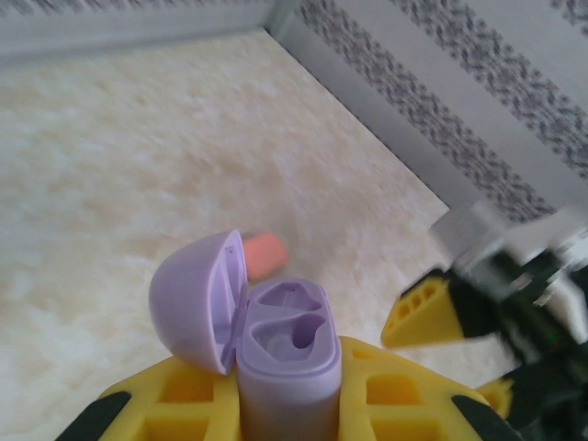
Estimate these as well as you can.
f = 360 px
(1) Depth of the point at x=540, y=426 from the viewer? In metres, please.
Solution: about 0.170 m
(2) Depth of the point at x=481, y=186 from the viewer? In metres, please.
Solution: about 0.696 m
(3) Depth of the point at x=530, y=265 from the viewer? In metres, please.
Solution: about 0.162 m
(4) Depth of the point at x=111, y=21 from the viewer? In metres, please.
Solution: about 0.481 m
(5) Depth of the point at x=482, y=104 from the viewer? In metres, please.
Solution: about 0.631 m
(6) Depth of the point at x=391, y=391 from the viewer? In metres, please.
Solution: about 0.070 m
